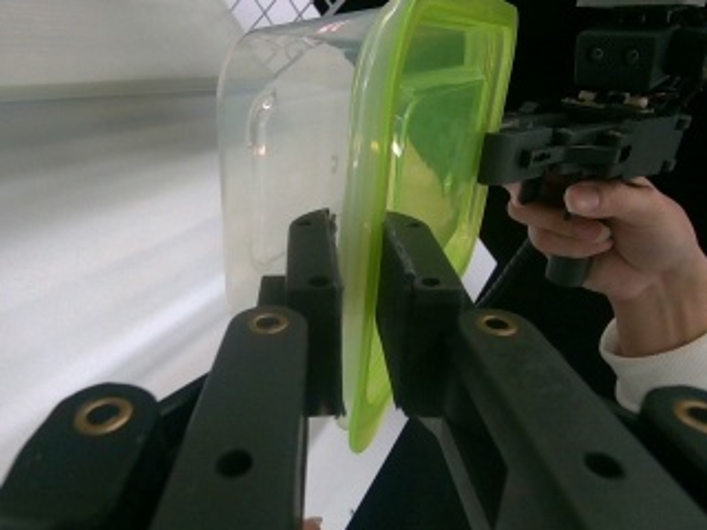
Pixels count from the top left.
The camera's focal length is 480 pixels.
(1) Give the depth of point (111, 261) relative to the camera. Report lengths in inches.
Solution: That's 9.1 in.
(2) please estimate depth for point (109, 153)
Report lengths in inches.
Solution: Maybe 10.3 in.
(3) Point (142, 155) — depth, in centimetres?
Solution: The depth is 27.9 cm.
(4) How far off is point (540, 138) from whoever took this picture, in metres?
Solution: I'd say 0.225 m.
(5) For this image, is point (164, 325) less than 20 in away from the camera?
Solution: Yes
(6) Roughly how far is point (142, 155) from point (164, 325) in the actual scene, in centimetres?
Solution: Close to 10.9 cm.
